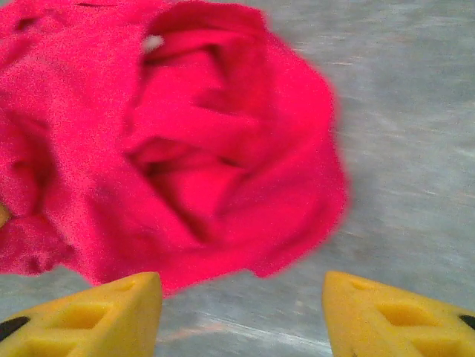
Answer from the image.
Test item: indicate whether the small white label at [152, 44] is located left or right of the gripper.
Left, I think.
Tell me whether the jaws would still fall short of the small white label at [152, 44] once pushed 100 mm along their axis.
Yes
